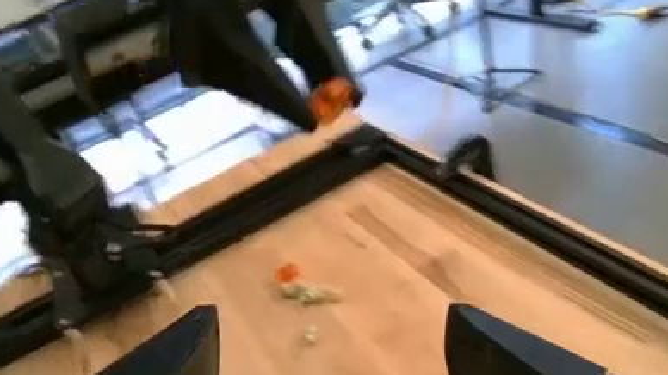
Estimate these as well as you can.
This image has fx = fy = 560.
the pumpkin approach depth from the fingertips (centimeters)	16.9
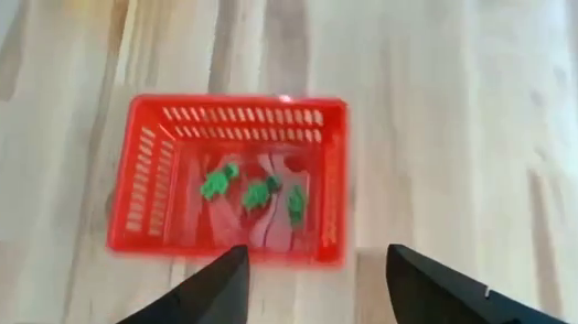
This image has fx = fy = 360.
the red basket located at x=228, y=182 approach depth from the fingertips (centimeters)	17.7
